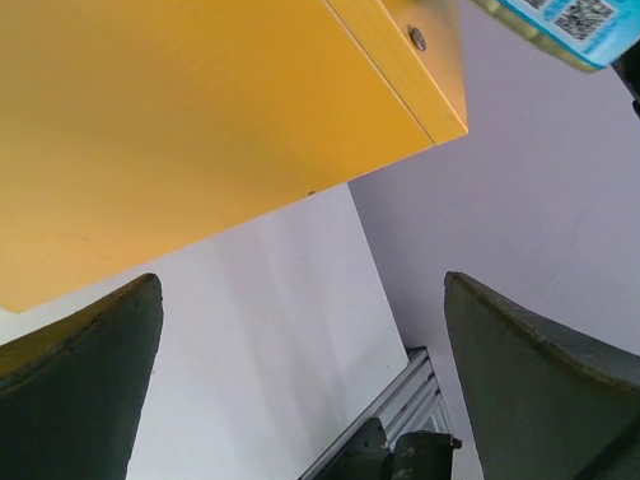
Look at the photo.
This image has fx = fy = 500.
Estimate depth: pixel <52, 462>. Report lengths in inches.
approx. 3.4in

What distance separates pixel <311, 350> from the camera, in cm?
approx. 62.1cm

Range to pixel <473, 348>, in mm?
approx. 123mm

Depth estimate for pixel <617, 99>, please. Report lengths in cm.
approx. 64.0cm

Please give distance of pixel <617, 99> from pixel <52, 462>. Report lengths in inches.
approx. 29.0in

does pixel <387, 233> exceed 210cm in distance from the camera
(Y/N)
N

